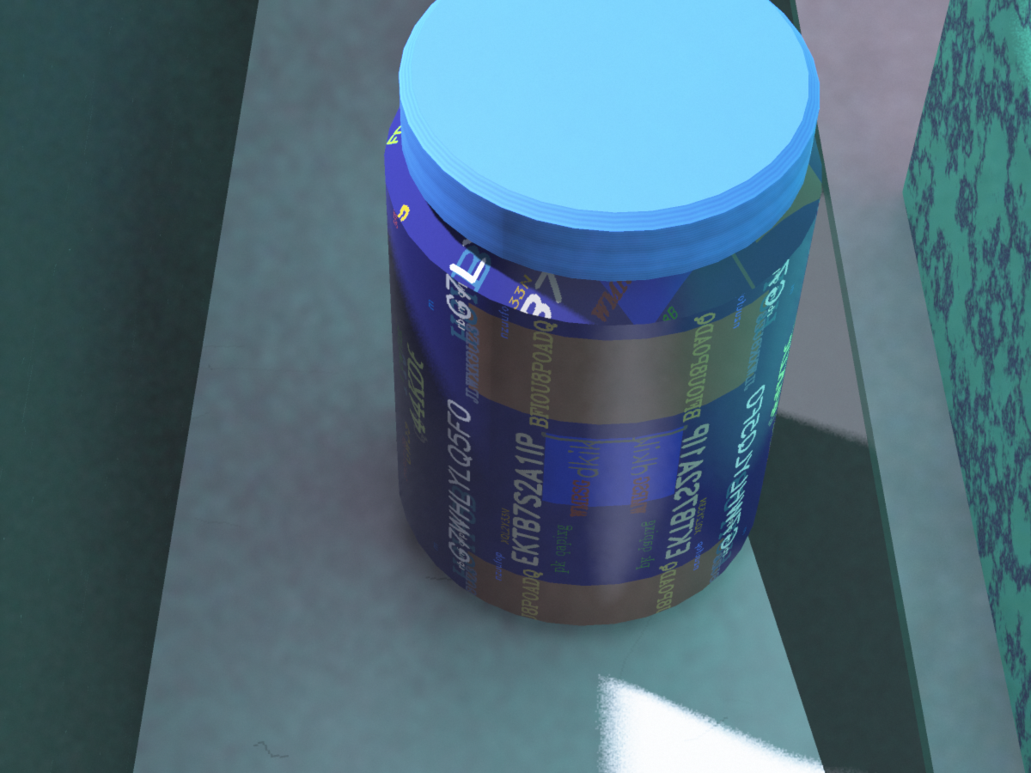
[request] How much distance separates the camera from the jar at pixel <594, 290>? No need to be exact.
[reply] 30 cm
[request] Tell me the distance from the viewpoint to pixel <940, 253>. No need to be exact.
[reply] 143 cm
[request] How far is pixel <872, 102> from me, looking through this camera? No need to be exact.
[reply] 162 cm
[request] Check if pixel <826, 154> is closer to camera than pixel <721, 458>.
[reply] No
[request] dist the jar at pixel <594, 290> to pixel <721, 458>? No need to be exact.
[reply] 5 cm
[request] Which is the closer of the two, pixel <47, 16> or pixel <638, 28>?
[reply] Pixel <47, 16>
